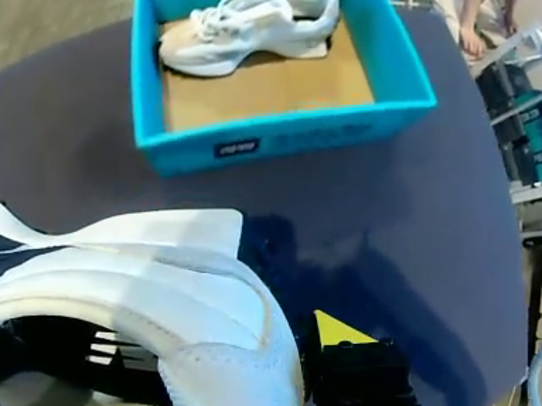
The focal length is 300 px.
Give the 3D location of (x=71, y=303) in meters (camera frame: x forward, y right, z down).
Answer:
(0.076, -0.064, 0.032)

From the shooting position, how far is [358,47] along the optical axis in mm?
479

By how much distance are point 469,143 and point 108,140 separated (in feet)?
2.188

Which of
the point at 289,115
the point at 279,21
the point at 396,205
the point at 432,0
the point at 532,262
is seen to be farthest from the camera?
the point at 532,262

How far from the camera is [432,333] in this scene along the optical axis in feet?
1.431

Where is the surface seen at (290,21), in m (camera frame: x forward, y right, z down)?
(0.362, 0.024, -0.254)

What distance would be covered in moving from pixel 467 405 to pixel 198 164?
708 millimetres

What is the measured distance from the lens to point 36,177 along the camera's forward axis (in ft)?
1.258

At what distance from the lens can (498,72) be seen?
1132 millimetres

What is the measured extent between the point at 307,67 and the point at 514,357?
31.03 inches

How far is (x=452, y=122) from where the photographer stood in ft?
1.657

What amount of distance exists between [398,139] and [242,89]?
0.908ft

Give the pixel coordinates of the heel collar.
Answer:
(222,365)

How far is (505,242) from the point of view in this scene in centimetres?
48.8

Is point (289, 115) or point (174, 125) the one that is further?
point (174, 125)

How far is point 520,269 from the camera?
48.7 cm

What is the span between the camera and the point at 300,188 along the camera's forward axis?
44.0 cm

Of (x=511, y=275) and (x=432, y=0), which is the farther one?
(x=432, y=0)
